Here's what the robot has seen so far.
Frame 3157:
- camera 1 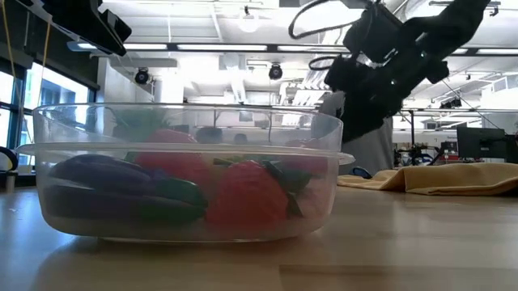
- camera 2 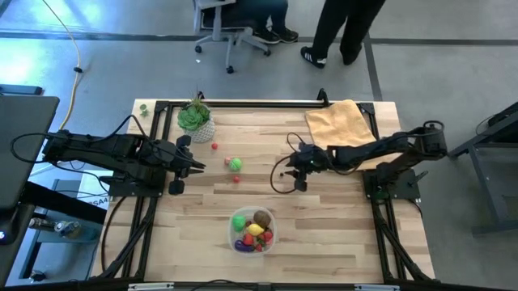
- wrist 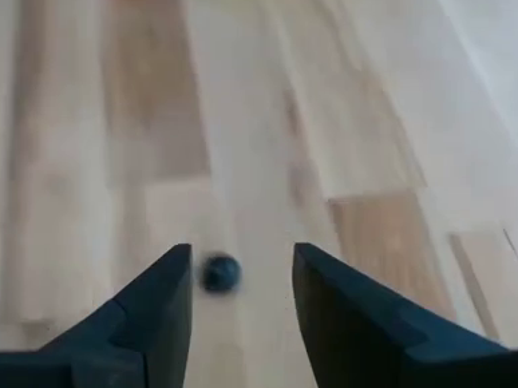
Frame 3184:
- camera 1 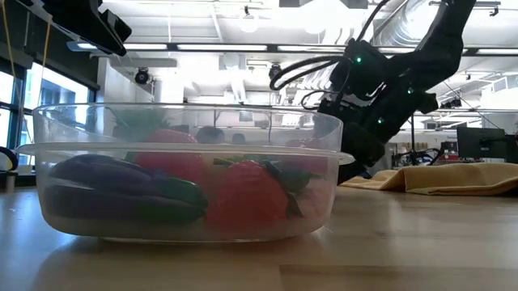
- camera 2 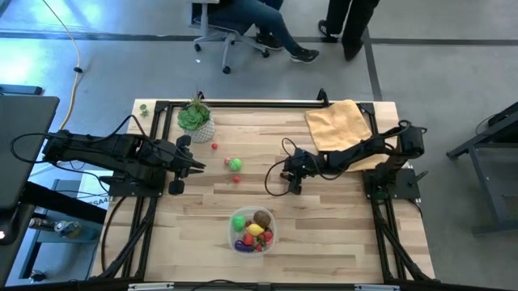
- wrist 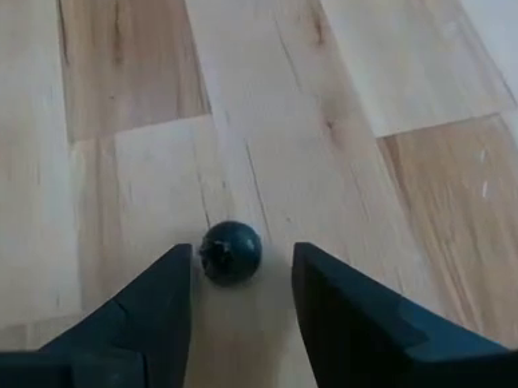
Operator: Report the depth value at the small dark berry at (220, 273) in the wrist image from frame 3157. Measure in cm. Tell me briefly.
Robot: Depth: 15.7 cm.
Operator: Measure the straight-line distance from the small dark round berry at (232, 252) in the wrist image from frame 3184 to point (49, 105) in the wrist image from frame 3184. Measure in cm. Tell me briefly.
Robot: About 7.7 cm.
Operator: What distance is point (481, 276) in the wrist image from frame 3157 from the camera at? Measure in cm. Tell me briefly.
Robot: Looks like 17.9 cm.
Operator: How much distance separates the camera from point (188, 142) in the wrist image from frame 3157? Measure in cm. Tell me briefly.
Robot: Its depth is about 19.2 cm.
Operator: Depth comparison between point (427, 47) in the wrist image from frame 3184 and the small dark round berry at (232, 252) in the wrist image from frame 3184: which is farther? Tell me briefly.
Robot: Point (427, 47) in the wrist image from frame 3184, it's more distant.
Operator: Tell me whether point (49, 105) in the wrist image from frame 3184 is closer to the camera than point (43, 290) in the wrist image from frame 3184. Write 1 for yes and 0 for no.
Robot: 0
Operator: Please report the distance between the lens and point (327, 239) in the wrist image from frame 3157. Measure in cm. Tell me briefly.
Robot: Approximately 17.8 cm.
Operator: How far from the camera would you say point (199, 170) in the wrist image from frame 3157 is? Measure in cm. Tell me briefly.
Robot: Looks like 18.6 cm.
